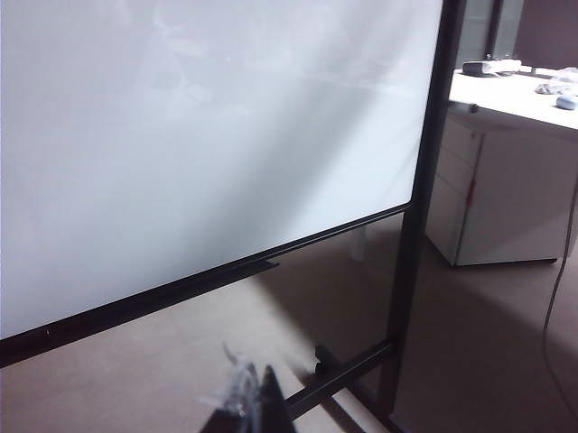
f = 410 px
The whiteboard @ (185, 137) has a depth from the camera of 45.4 centimetres.
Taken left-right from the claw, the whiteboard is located 11.7 centimetres left.
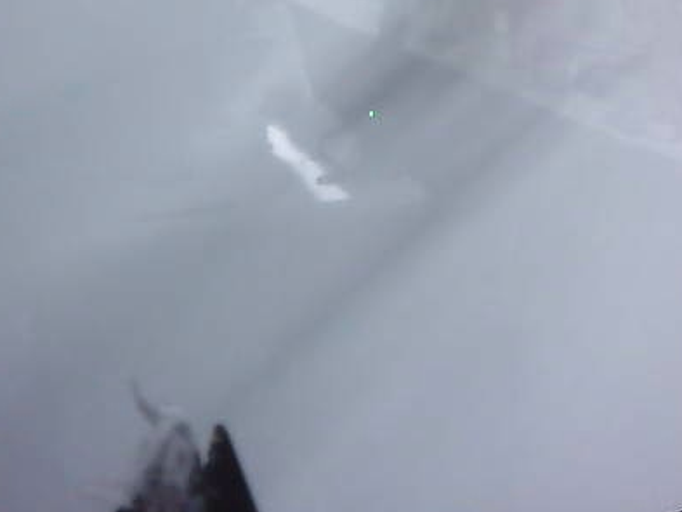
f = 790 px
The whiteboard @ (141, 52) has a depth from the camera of 35.5 centimetres.
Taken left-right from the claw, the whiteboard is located 5.3 centimetres left.
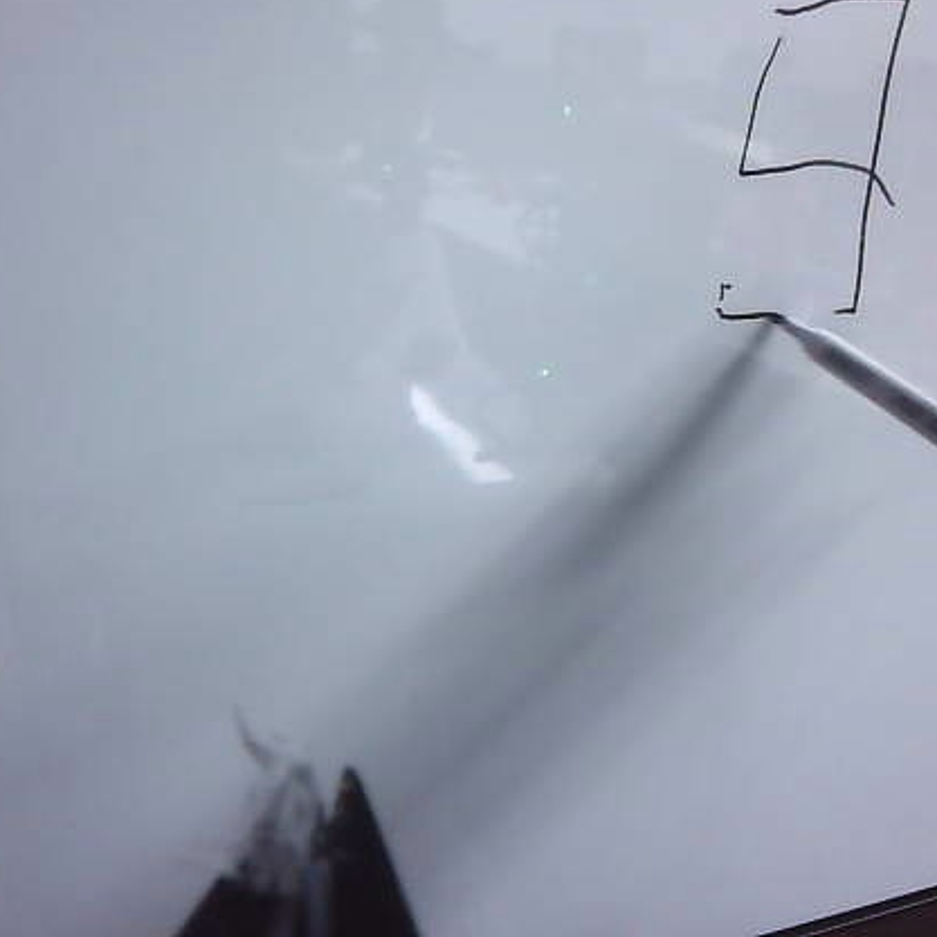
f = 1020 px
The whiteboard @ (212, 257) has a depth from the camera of 34.7 centimetres.
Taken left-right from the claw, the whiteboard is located 6.4 centimetres left.
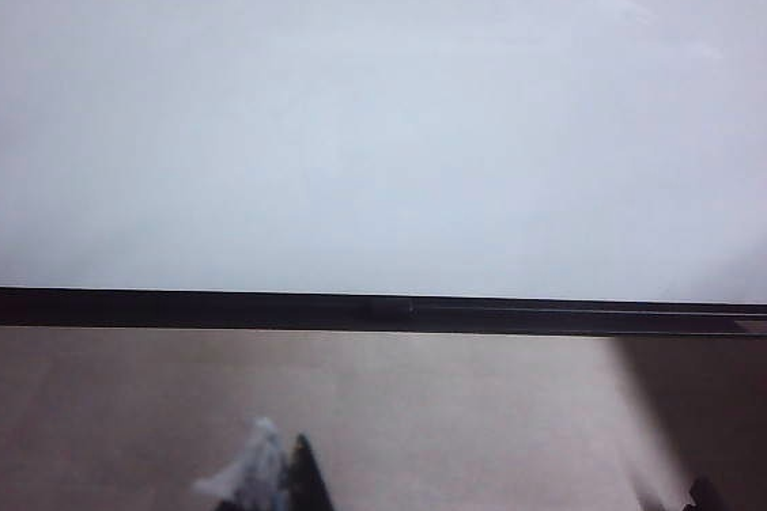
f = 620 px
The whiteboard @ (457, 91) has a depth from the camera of 40.6 centimetres.
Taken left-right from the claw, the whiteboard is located 8.1 centimetres right.
